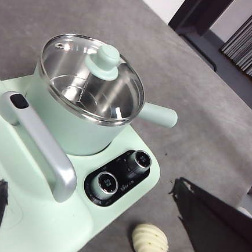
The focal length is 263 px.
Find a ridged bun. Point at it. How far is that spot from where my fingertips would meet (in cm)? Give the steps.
Where the fingertips would meet: at (94, 187), depth ≈ 12.3 cm
Ridged bun: at (151, 242), depth ≈ 38.7 cm
Ahead = object depth - fingertip depth = 38.7 - 12.3 = 26.4 cm
Right of the fingertips ≈ 8.5 cm
Down from the fingertips ≈ 14.4 cm
Total distance = sqrt(ahead^2 + right^2 + down^2) = sqrt(26.4^2 + 8.5^2 + 14.4^2) = 31.3 cm
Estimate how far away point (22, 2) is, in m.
0.64
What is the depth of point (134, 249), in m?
0.40
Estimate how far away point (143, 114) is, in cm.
41.3
